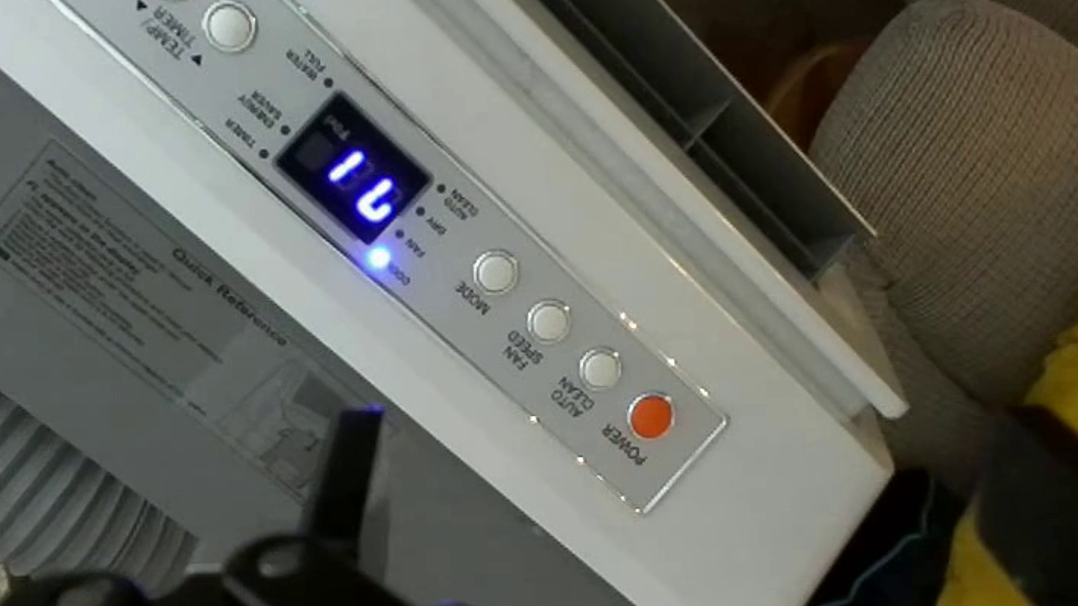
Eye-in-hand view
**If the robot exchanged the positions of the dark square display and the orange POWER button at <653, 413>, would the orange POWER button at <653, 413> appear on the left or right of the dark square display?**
left

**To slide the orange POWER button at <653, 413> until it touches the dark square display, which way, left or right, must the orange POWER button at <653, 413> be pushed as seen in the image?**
left

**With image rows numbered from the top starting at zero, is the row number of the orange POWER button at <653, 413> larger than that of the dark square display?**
yes

